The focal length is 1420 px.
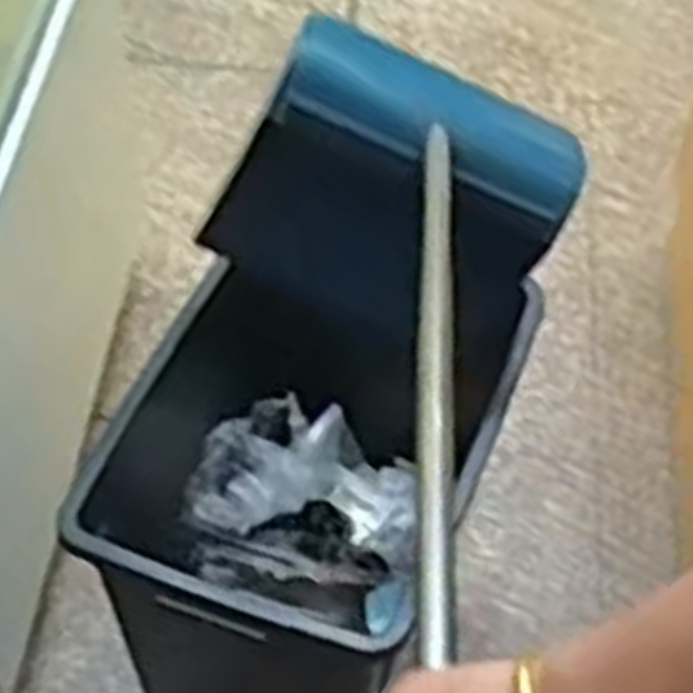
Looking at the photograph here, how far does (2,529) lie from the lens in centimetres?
148.3

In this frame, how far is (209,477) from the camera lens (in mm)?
1263

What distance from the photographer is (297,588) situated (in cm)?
119.2

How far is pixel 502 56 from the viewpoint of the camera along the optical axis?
211.6 centimetres

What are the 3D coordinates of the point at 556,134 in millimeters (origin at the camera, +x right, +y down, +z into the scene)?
(153, -153, 1030)

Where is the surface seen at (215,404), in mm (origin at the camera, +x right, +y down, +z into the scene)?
(-126, 57, 1385)

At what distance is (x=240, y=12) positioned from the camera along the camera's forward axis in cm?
215.1

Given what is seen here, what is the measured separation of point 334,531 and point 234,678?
0.746 ft

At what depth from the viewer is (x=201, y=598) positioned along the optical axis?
996mm

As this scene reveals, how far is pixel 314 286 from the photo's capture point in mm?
1163

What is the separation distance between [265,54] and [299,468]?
0.978 meters

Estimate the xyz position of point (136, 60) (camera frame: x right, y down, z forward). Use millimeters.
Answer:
(-292, -402, 2039)

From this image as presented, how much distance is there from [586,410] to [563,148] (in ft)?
2.208

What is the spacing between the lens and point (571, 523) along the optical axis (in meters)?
1.546

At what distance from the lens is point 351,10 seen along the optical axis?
222.3 cm
